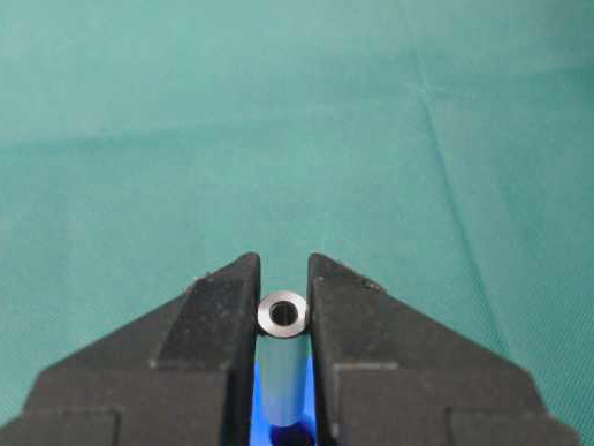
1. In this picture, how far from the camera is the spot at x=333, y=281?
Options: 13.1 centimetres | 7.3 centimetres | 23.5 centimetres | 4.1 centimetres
13.1 centimetres
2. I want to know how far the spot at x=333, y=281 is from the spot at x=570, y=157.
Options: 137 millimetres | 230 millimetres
230 millimetres
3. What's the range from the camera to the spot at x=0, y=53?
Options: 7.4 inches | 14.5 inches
14.5 inches
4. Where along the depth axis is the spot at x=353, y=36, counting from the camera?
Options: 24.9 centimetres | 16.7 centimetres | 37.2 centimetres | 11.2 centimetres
37.2 centimetres
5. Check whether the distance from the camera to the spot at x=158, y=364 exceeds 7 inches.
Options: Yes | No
No
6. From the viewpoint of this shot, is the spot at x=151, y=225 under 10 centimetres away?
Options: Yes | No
No
